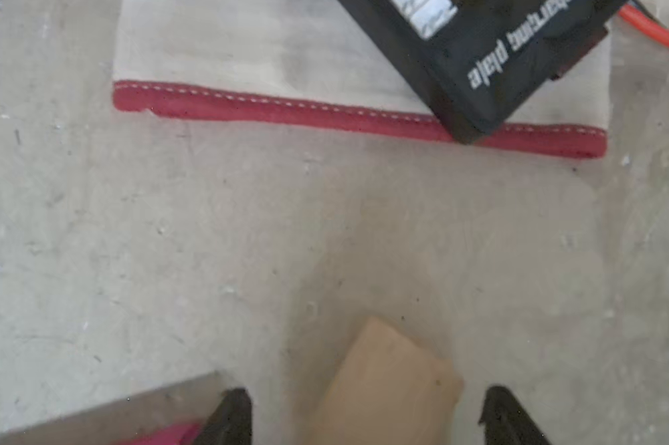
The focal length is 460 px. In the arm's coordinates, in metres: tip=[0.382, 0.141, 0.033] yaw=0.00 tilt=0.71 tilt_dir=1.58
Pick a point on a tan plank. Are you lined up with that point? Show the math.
Tan plank: at (377, 427)
Going straight down, the gripper lands at: (360, 407)
Error right in the picture ~ 0.004 m
Error up in the picture ~ -0.004 m
Picture right, in the arm's axes = (cos(yaw), sin(yaw)) = (cos(0.00), sin(0.00)) = (1.000, 0.000)
Picture up, in the arm's axes = (-sin(yaw), cos(yaw)) = (0.000, 1.000)
Move = error right * picture right + error up * picture up = 0.004 * (1.000, 0.000) + (-0.004) * (0.000, 1.000) = (0.004, -0.004) m
Goal = tip + move = (0.382, 0.141) + (0.004, -0.004) = (0.386, 0.137) m
Distance to move = sqrt(0.004**2 + (-0.004)**2) = 0.006 m
Lined up (within 0.02 m)? 0.006 < 0.02, so yes
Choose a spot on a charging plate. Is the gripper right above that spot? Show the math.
Charging plate: at (558, 27)
Going straight down, the gripper lands at: (360, 407)
Error right in the picture ~ 0.046 m
Error up in the picture ~ 0.080 m
Picture right, in the arm's axes = (cos(yaw), sin(yaw)) = (cos(0.00), sin(0.00)) = (1.000, 0.000)
Picture up, in the arm's axes = (-sin(yaw), cos(yaw)) = (0.000, 1.000)
Move = error right * picture right + error up * picture up = 0.046 * (1.000, 0.000) + 0.080 * (0.000, 1.000) = (0.046, 0.080) m
Goal = tip + move = (0.382, 0.141) + (0.046, 0.080) = (0.428, 0.221) m
Distance to move = sqrt(0.046**2 + 0.080**2) = 0.092 m
Lined up (within 0.02 m)? 0.092 >= 0.02, so no
